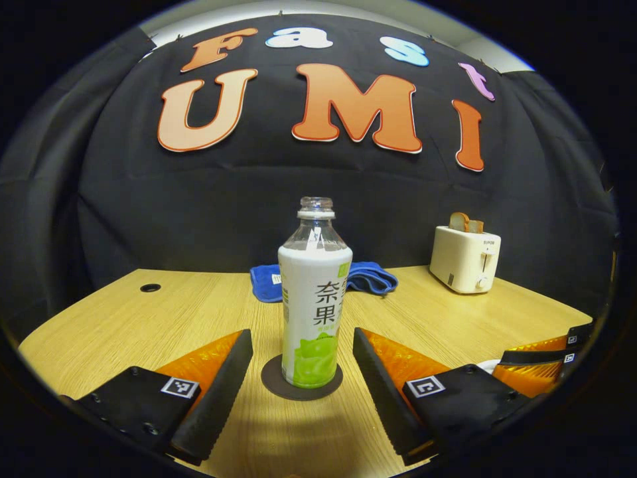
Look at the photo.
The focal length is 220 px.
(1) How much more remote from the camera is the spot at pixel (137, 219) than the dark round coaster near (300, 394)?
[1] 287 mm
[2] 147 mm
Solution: [1]
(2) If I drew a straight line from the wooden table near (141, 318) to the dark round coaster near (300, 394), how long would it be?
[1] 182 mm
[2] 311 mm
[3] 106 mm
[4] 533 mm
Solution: [2]
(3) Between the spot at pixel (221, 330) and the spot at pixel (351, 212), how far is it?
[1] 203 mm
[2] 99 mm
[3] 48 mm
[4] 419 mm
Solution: [4]
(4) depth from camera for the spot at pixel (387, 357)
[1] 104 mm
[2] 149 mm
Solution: [1]
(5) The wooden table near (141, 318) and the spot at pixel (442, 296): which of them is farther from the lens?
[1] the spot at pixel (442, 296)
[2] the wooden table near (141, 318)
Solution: [1]
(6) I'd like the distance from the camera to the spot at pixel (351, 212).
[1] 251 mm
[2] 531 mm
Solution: [2]
